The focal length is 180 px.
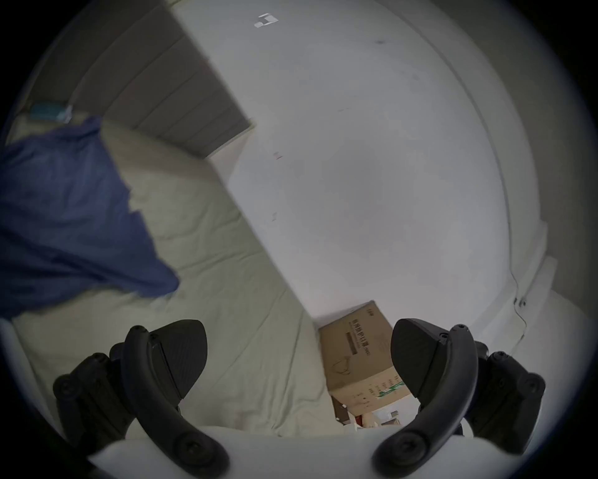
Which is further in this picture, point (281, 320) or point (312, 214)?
point (312, 214)

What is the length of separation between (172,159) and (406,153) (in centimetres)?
139.3

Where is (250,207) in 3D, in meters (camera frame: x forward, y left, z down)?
(1.102, 0.314, -0.211)

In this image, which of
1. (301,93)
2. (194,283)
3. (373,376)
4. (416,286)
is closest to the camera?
(194,283)

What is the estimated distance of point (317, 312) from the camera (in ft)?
4.186

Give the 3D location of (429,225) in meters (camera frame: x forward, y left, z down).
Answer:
(1.140, -1.009, -0.112)

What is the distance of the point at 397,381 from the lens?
2.376 ft

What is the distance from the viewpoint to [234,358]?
360 millimetres

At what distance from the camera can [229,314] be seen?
0.451m

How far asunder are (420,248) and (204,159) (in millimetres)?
1583

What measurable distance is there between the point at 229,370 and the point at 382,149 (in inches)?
54.19

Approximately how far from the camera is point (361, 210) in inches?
43.94

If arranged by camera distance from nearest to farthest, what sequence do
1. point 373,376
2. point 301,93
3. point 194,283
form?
point 194,283
point 373,376
point 301,93

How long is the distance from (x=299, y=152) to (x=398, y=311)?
1.457 m

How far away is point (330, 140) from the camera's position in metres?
1.017

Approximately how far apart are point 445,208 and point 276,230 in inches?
53.45

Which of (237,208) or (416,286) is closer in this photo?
(237,208)

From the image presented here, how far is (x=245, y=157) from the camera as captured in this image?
1.030 m

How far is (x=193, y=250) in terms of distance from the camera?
0.438 metres

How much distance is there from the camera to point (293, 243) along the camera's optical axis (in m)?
1.158

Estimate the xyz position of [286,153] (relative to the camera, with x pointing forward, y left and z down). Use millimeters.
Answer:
(1033, 83, -548)

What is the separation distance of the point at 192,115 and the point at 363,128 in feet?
3.352

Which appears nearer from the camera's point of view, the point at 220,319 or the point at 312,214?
the point at 220,319
